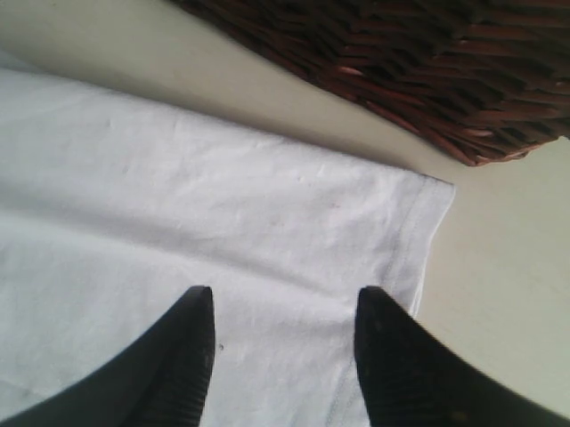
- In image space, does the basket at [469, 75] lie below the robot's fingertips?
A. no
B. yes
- A.
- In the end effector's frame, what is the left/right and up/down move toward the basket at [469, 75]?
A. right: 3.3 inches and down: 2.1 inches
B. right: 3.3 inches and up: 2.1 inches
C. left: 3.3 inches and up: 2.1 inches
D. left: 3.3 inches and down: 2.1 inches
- B.
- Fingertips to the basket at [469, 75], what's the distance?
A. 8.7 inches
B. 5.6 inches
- B.
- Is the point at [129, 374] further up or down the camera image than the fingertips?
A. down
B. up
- A.
